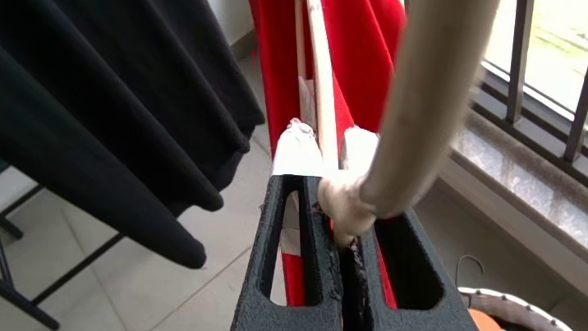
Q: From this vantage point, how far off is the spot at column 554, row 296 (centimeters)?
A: ~116.3 centimeters
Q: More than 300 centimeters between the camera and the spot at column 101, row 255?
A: No
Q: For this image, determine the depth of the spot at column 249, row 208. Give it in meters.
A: ~1.466 meters
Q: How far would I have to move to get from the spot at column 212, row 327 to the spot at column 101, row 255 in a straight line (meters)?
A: ~0.375 meters
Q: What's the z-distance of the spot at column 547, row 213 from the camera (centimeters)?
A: ~99.4 centimeters
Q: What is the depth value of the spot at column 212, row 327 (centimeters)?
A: ~131.0 centimeters
